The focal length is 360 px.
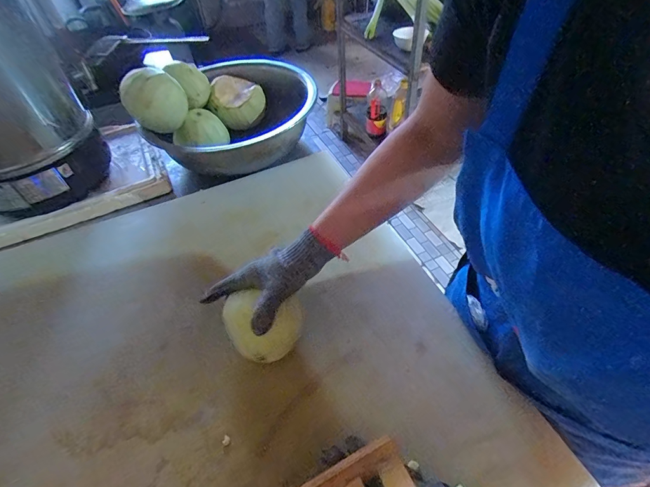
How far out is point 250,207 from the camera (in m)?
0.697

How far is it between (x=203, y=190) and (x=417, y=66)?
98.5 cm

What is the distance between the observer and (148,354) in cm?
49.9

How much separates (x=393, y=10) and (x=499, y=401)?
1699 mm

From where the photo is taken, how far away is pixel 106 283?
59.9 centimetres

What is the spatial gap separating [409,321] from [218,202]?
0.429 metres

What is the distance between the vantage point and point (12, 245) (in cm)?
66.8

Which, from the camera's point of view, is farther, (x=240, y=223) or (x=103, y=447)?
(x=240, y=223)

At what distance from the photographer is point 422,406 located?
43.3cm

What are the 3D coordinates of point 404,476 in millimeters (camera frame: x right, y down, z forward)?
(72, 211, 323)

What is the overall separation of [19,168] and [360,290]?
61.4 centimetres

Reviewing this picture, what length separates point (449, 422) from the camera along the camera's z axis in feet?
1.382

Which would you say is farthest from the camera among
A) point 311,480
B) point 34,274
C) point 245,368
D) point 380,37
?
point 380,37

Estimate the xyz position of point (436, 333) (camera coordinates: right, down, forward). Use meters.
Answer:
(0.155, 0.126, 0.496)

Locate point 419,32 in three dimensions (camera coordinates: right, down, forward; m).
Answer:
(0.330, -0.739, 1.250)

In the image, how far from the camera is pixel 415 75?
1.316 meters

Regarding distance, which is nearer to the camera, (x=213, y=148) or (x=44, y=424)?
(x=44, y=424)

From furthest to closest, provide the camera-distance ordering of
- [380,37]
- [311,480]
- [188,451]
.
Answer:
[380,37], [188,451], [311,480]

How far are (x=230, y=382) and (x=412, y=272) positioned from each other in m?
0.308

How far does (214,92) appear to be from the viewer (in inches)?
32.16

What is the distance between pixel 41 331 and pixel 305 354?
0.407m

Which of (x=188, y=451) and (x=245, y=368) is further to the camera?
(x=245, y=368)

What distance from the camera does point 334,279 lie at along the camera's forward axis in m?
0.559
